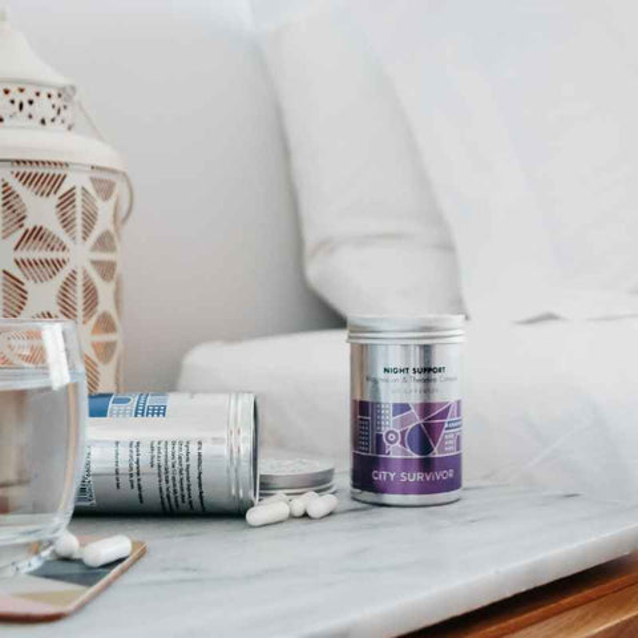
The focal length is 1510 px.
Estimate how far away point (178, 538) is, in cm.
71.3
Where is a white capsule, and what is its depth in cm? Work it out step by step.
Pixel: (106, 550)
Edges: (83, 558), (130, 542)
Size in the image = √((130 − 83)² + (558 − 542)²) = 50 px
Real size ≈ 2.2 cm
Distance = focal length × real size ÷ size in the image = 1510 × 2.2 ÷ 50 = 66.4 cm
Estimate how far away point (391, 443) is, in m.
0.760
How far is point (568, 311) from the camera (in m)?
1.036
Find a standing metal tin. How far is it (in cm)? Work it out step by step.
Pixel: (406, 408)
Edges: (406, 318), (407, 504)
Size in the image = √((407 − 406)² + (504 − 318)²) = 186 px
Real size ≈ 9.4 cm
Distance = focal length × real size ÷ size in the image = 1510 × 9.4 ÷ 186 = 76.3 cm
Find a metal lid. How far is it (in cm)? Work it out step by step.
Pixel: (406, 328)
Edges: (348, 330), (463, 328)
Size in the image = √((463 − 348)² + (330 − 328)²) = 115 px
Real size ≈ 5.8 cm
Distance = focal length × real size ÷ size in the image = 1510 × 5.8 ÷ 115 = 76.2 cm
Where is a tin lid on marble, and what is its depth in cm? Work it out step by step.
Pixel: (294, 473)
Edges: (259, 473), (334, 472)
Size in the image = √((334 − 259)² + (473 − 472)²) = 75 px
Real size ≈ 4.0 cm
Distance = focal length × real size ÷ size in the image = 1510 × 4.0 ÷ 75 = 80.5 cm
